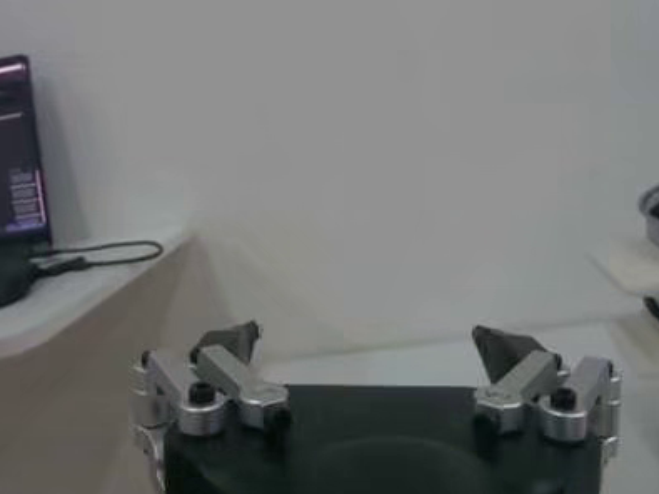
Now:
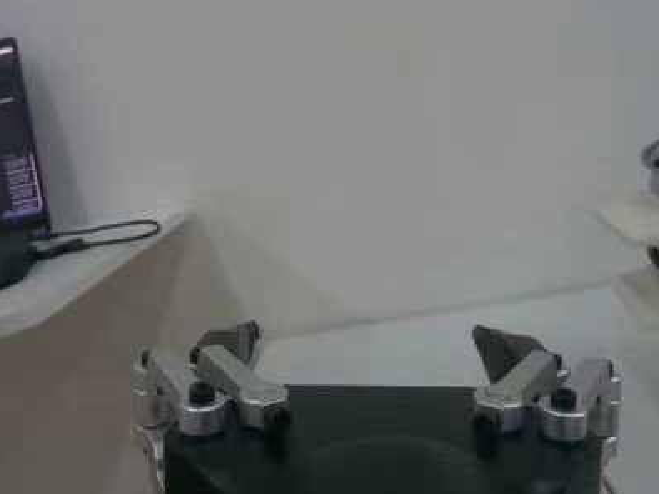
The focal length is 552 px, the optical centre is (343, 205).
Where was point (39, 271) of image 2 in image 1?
[40, 290]
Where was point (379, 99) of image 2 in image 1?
[383, 129]
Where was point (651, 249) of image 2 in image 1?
[646, 298]
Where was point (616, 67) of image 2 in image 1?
[617, 108]
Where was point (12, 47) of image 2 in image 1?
[23, 64]
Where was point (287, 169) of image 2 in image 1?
[290, 194]
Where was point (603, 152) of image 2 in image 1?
[602, 191]
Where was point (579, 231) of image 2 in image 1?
[576, 267]
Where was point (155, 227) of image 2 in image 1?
[157, 249]
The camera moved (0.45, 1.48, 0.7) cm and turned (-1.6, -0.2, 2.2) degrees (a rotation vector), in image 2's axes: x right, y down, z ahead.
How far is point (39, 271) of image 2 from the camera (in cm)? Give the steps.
In image 1: (40, 290)
Lens distortion: small
Corrected for the turn = (40, 290) rotated by (1.6, 0.2, -2.2) degrees = (47, 286)
Disparity in y = 286 − 271 = 15 px
Pixels from centre = 286 − 205 = 81 px
Depth = (focal length × move down − pixels from centre × move ahead) ÷ disparity = (552 × 1.48 − 81 × 0.7) ÷ 15 = (816.96 − 56.7) ÷ 15 = 760.26 ÷ 15 = 50.7 cm
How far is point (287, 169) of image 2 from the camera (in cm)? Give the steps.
In image 1: (290, 194)
Lens distortion: small
Corrected for the turn = (290, 194) rotated by (1.6, 0.2, -2.2) degrees = (291, 181)
Disparity in y = 181 − 169 = 12 px
Pixels from centre = 181 − 205 = -24 px
Depth = (focal length × move down − pixels from centre × move ahead) ÷ disparity = (552 × 1.48 − (-24) × 0.7) ÷ 12 = (816.96 − (-16.8)) ÷ 12 = 833.76 ÷ 12 = 69.5 cm
